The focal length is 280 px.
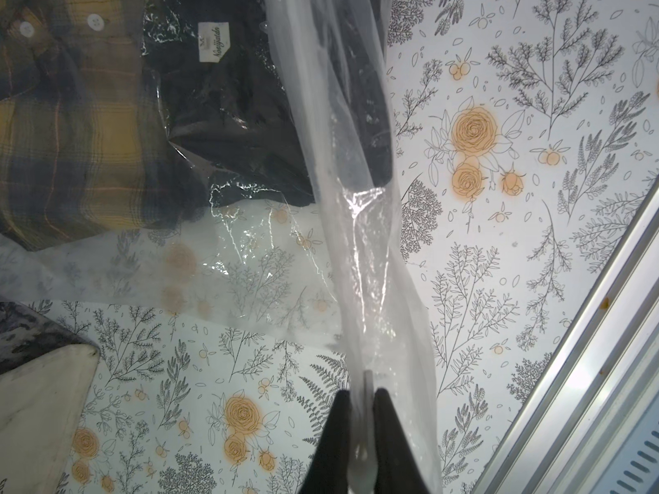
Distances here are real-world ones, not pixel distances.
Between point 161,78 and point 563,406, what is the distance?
455 mm

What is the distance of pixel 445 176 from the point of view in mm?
245

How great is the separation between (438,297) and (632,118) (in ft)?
0.700

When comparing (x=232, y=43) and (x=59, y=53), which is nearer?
(x=232, y=43)

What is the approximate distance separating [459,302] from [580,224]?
122mm

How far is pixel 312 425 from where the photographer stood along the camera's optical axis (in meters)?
0.302

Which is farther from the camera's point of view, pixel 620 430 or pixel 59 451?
pixel 59 451

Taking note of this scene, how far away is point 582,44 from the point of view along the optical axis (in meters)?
0.209

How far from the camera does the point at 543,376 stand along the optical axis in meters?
0.242

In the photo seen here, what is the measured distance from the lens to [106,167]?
10.66 inches

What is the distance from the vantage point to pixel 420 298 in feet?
0.855

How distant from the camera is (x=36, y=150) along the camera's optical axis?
0.910ft

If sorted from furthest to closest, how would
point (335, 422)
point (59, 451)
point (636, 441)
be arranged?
point (59, 451), point (636, 441), point (335, 422)

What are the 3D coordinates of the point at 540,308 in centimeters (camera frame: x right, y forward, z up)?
(19.5, 23.6, -5.3)

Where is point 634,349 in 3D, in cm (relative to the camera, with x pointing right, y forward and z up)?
(27.4, 22.2, -8.7)

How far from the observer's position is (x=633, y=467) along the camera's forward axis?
0.232 meters

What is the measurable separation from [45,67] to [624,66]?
49.1cm

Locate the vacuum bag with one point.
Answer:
[369, 239]
